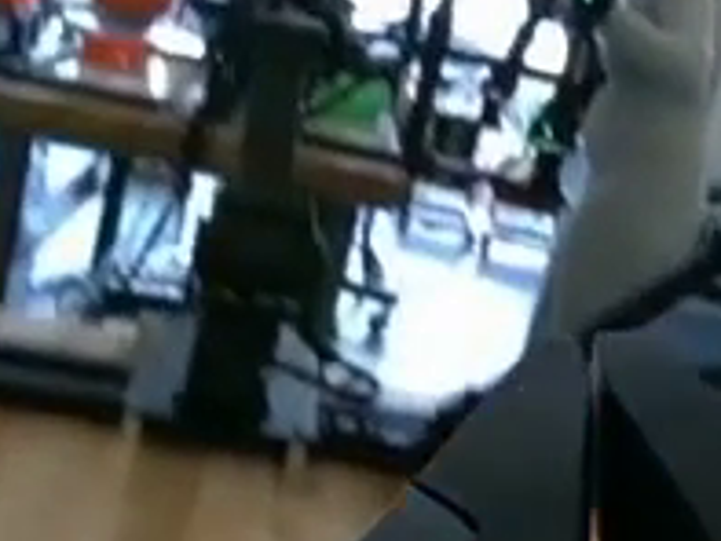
### Can you tell me whether the surface at column 118, row 53 or the surface at column 638, row 257 is closer to the camera?
the surface at column 638, row 257

### Has the surface at column 400, row 275 got more than 2.2 metres of space between it and the camera?
yes

### Depth estimate for the surface at column 294, row 487, please. I need it in m.
approximately 0.77 metres

